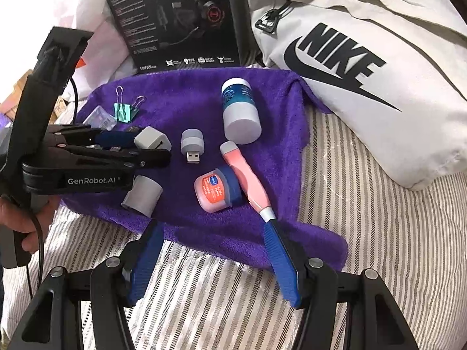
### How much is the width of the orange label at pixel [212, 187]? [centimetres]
about 1.7 cm

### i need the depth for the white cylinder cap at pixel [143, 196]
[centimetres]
about 16.8 cm

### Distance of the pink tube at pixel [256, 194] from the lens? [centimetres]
about 15.9 cm

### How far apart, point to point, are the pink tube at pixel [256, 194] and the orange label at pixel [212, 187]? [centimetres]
about 3.6 cm

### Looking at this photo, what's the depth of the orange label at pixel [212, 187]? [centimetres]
about 16.2 cm

